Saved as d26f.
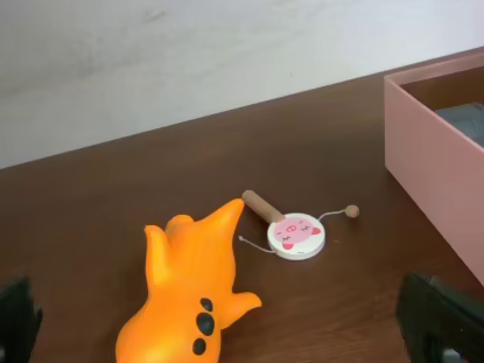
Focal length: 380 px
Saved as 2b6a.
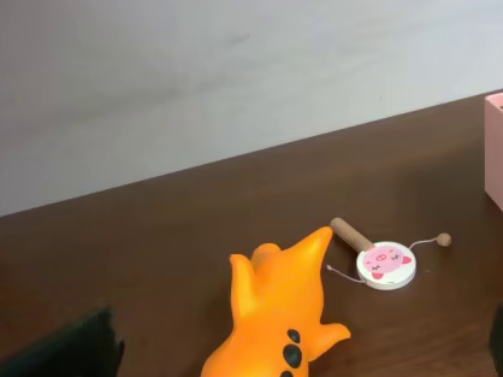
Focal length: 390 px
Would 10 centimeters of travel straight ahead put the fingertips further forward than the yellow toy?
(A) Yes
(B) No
A
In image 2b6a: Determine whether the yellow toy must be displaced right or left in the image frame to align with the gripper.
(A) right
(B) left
A
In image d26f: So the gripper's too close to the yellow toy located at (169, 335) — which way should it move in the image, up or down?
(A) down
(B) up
B
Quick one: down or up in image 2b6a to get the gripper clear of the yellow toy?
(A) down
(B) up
B
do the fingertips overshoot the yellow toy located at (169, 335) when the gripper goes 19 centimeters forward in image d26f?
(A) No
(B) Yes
B
